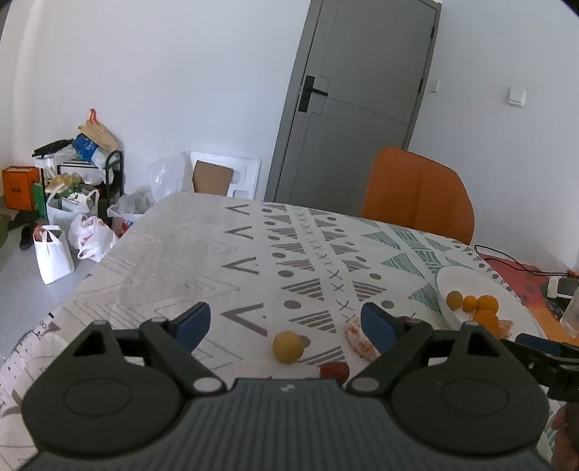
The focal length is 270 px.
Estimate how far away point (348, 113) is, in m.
1.54
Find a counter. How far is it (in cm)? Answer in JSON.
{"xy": [203, 254], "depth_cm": 32.6}
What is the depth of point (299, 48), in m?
1.31
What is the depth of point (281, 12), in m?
1.18
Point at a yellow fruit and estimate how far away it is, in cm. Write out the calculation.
Pixel: (288, 346)
Edges: (274, 337), (302, 356)
Apparent span = √((302 - 274)² + (356 - 337)²) = 34 px
Physical span ≈ 2.9 cm
Distance = focal length · physical span / apparent span = 270 · 2.9 / 34 = 23.0 cm
